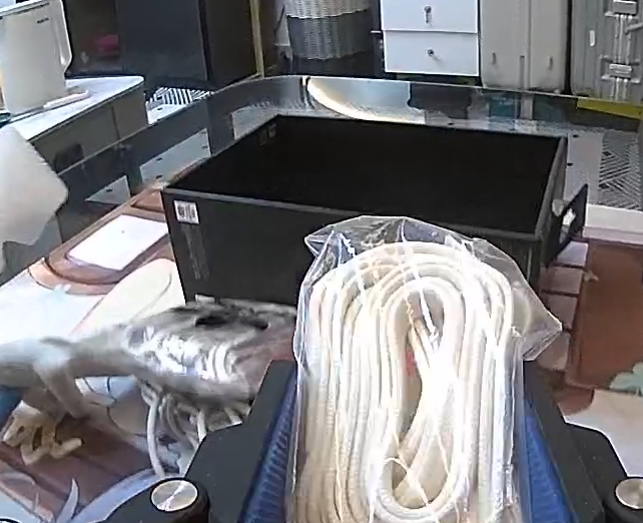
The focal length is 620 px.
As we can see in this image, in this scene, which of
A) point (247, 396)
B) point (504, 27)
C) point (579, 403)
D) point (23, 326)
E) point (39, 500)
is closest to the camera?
point (247, 396)

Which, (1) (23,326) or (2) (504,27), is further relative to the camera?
(2) (504,27)

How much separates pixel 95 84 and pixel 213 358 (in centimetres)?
123.2

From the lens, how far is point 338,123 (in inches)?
13.95

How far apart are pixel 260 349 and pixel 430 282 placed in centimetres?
10.1

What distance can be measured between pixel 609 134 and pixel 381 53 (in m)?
1.815

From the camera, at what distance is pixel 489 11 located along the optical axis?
182.2 cm

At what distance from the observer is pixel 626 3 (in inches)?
62.27

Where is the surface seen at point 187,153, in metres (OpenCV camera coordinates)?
(-0.127, -0.099, 0.562)

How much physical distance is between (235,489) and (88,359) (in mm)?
151

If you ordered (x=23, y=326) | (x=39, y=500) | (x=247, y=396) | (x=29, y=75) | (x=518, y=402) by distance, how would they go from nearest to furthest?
1. (x=518, y=402)
2. (x=247, y=396)
3. (x=39, y=500)
4. (x=23, y=326)
5. (x=29, y=75)

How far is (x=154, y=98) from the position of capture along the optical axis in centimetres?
248.6

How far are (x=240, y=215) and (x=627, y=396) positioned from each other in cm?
18.6

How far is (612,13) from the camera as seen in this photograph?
1.620 meters

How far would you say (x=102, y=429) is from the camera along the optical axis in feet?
0.828

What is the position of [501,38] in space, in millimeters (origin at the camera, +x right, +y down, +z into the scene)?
(574, -727, 1852)

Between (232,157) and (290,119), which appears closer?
(232,157)

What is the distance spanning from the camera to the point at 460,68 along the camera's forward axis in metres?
1.992

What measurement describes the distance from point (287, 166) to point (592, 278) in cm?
19.3

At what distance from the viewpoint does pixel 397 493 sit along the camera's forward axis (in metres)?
0.102

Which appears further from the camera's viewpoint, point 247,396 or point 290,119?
point 290,119

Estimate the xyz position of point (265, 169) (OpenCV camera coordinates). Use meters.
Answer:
(-0.033, -0.054, 0.362)

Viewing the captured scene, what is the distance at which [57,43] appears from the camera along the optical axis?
115.6 centimetres
